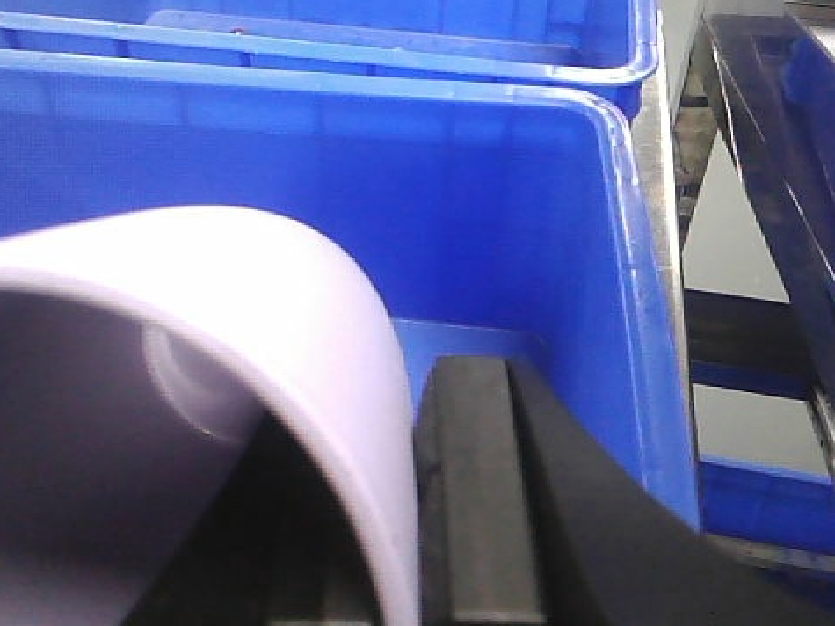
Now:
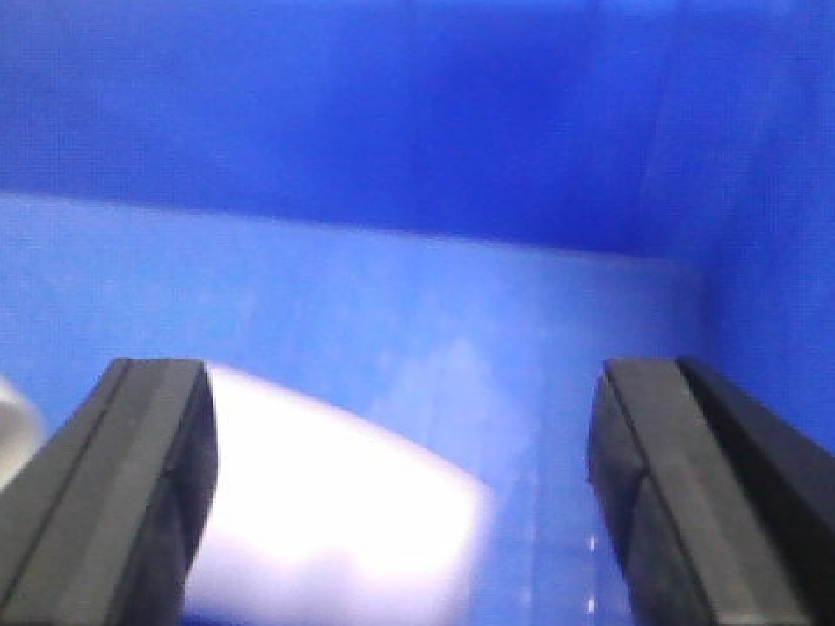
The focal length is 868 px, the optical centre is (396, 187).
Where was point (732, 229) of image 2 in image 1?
[558, 302]
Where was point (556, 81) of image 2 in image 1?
[426, 191]
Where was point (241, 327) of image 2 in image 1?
hidden
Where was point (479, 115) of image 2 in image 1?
[373, 216]
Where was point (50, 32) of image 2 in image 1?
[53, 151]
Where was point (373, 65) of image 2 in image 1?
[295, 178]
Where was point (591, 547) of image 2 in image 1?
hidden
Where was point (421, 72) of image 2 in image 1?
[330, 184]
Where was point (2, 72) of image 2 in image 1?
[10, 181]
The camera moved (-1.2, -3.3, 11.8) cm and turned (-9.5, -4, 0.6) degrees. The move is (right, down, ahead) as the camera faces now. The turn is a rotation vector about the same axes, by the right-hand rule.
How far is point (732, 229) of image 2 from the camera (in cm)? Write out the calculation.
Match in image 1: (558, 302)
Lens distortion: small
Without the rotation = (558, 302) rotated by (9.5, 4, -0.6) degrees = (621, 156)
Disparity in x = 621 - 732 = -111 px
Pixels from centre = 621 - 396 = 225 px
Depth = (focal length · move right - pixels from centre · move ahead) / disparity = (868 · (-1.2) - 225 · 11.8) / (-111) = (-1041.6 - 2655) / (-111) = -3696.6 / (-111) = 33.3 cm
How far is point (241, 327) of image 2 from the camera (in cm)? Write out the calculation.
Match in image 1: hidden, so can't triangulate
Depth ≈ 37.6 cm
